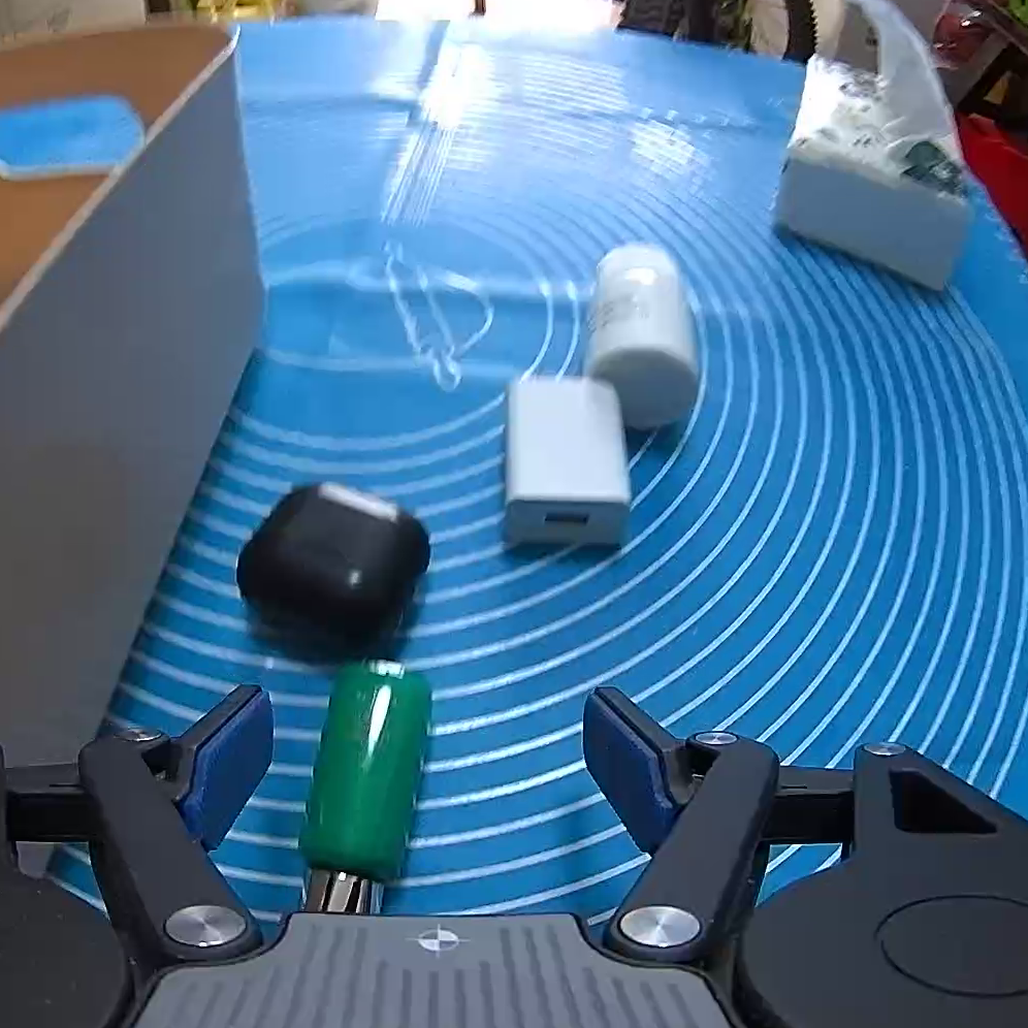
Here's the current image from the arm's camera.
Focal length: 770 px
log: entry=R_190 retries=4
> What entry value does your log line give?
It gives R_190.
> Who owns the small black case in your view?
I can't tell that from the photo.
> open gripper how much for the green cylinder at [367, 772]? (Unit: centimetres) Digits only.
2.6
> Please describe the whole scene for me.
My gripper is open over a shiny blue surface patterned with pale curved lines. A few small objects in green, black and white lie on it, with a box standing along the left side. Further back there is a pack of tissues, and the background beyond the surface is cluttered.
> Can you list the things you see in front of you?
I see a green cylinder with a metal end, a small black case, a white charger, a white bottle-like cylinder, a tissue pack and part of a box.
